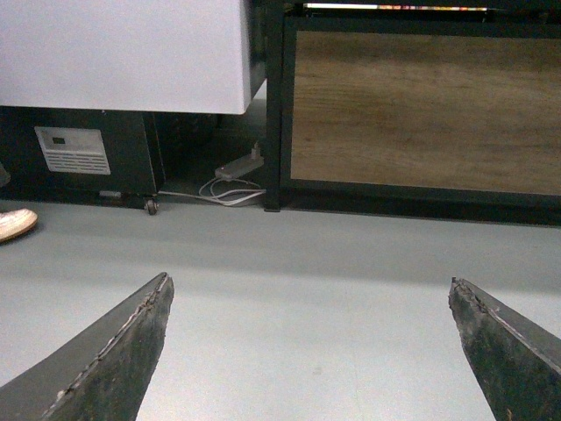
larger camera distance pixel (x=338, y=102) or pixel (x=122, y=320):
pixel (x=338, y=102)
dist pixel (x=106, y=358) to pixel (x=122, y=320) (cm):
1.0
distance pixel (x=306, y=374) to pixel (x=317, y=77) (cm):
69.3
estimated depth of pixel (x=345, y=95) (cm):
90.5
